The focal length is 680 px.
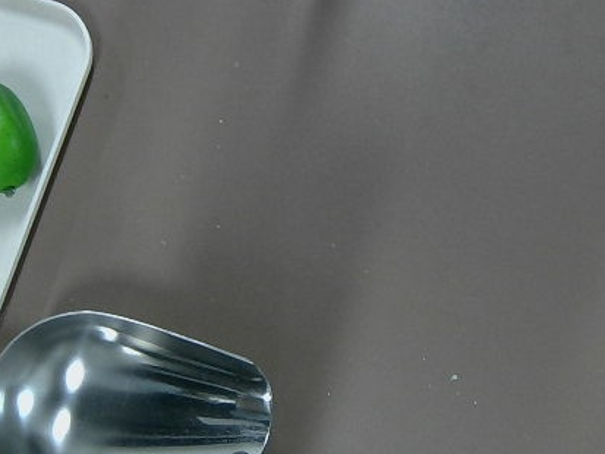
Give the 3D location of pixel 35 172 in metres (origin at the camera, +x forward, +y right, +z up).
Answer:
(0.415, -0.161, 0.034)

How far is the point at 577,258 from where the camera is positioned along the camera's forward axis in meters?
0.381

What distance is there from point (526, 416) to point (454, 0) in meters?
0.245

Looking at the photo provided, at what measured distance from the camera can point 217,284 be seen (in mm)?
402

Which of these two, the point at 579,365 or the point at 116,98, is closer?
the point at 579,365

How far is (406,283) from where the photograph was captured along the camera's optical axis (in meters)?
0.390

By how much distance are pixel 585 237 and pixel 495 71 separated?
110 mm

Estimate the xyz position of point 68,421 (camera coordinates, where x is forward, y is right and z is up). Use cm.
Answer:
(37.8, -12.6, -10.4)

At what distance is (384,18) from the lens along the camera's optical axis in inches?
15.97

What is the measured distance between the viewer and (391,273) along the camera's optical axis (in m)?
0.391

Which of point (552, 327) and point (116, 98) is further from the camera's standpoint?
point (116, 98)

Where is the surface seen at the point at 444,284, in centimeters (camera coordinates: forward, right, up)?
(38.7, 8.1, -3.3)

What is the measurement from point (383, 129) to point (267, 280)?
112mm

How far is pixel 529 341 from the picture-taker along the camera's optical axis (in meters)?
0.380

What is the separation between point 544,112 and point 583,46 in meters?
0.047

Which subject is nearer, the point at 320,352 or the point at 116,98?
the point at 320,352

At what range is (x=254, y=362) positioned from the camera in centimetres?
39.6

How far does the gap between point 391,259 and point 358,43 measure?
0.437ft

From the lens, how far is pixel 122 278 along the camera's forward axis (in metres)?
0.409

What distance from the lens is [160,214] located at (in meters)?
0.409

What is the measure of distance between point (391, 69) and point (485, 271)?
0.132 m
